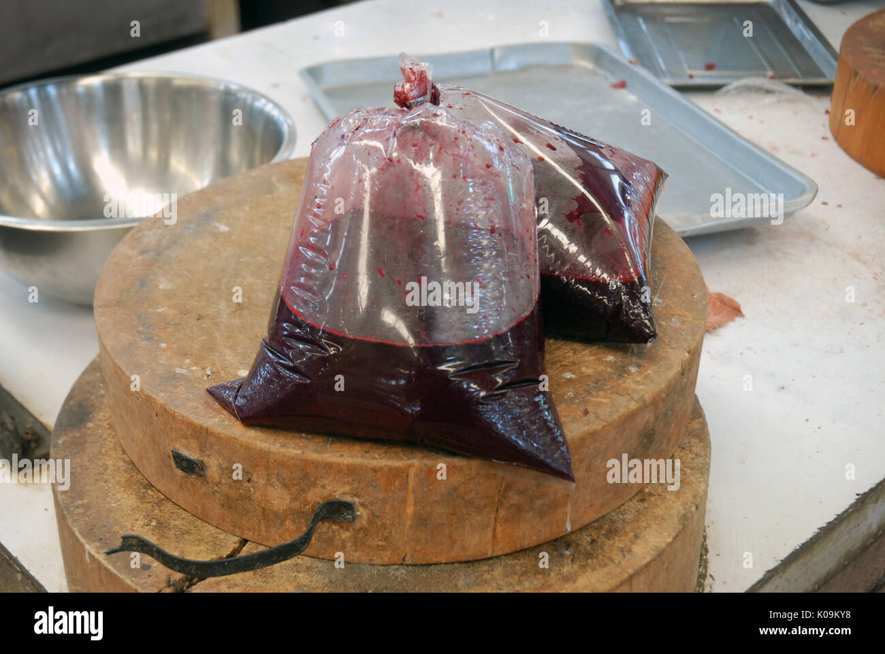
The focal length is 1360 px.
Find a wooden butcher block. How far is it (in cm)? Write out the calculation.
Location: (557, 565)
Opposite edges: (56, 511), (698, 547)
Size in the image = sqrt((698 - 56)^2 + (547 - 511)^2) = 643 px
Actual size: about 38.4 cm
Depth = focal length * actual size / size in the image = 1360 * 38.4 / 643 = 81.2 cm
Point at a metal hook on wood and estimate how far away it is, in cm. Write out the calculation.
Location: (244, 560)
Opposite edges: (105, 553), (356, 518)
Size in the image = sqrt((356 - 105)^2 + (553 - 518)^2) = 253 px
Actual size: about 14.1 cm
Depth = focal length * actual size / size in the image = 1360 * 14.1 / 253 = 75.8 cm
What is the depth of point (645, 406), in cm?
79.0
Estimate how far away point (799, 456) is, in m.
0.991
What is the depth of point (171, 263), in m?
0.913
